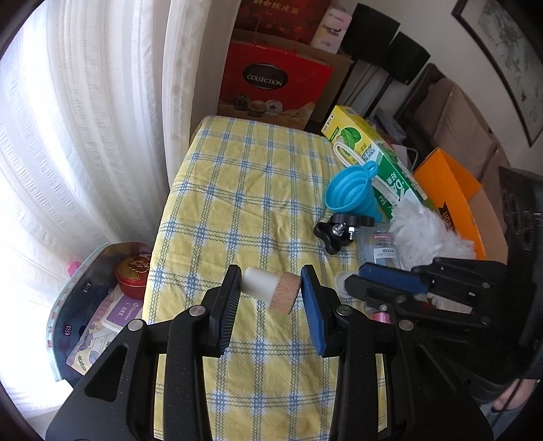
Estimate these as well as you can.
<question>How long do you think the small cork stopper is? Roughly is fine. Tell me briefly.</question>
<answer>Somewhere around 2 cm.</answer>
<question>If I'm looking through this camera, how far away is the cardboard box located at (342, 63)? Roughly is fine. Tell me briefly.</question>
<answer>Approximately 48 cm.</answer>
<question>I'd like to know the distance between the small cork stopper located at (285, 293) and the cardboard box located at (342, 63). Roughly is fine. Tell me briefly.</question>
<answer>The distance is about 67 cm.</answer>
